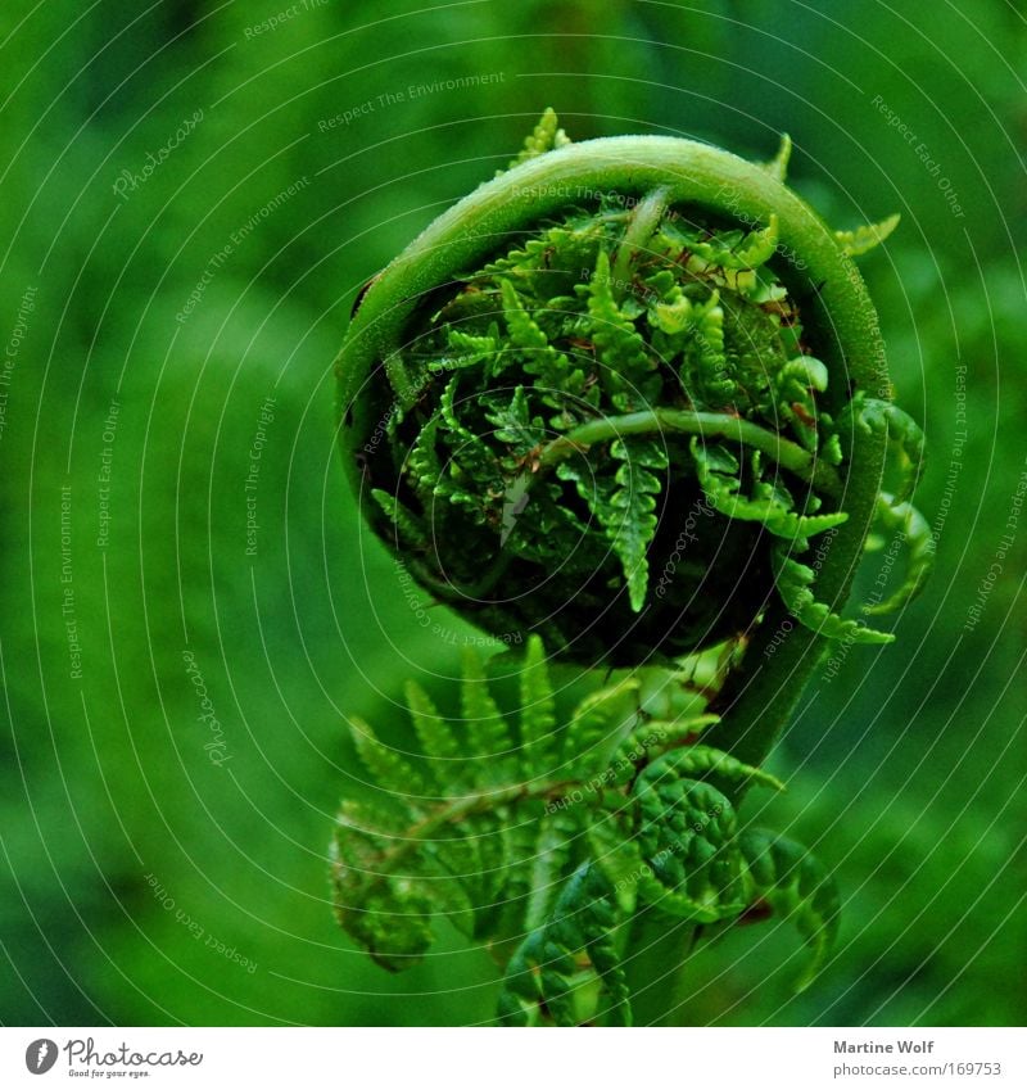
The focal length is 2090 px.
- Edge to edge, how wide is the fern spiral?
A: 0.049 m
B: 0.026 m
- A
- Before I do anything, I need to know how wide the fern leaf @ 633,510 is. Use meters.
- 0.005 m
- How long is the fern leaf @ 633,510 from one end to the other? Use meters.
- 0.014 m
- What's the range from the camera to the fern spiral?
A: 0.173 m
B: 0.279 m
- A
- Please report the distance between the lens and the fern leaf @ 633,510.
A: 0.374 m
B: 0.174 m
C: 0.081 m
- B
